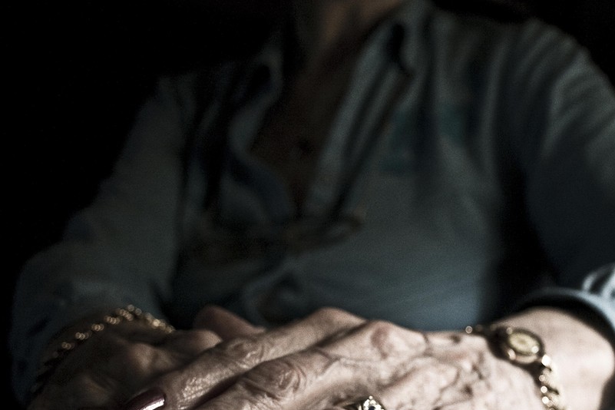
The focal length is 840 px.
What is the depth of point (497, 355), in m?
0.39
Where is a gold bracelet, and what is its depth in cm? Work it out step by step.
Position in the image: (90, 332)
Edge pixels: (29, 391), (145, 312)
Span in pixels = √((145 - 29)² + (391 - 312)²) = 140 px
Physical span ≈ 7.3 cm
Distance = focal length · physical span / span in pixels = 840 · 7.3 / 140 = 43.8 cm
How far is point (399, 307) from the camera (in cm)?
57.2
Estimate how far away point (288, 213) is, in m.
0.61
